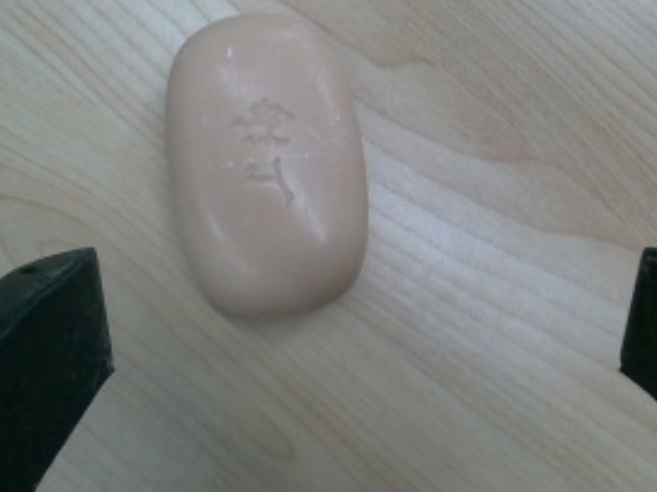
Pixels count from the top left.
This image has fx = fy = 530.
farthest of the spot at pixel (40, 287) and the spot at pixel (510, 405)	the spot at pixel (510, 405)
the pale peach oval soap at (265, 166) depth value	15 centimeters
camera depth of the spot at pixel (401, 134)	18 centimeters
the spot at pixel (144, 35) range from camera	17 centimeters
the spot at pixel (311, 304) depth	16 centimeters
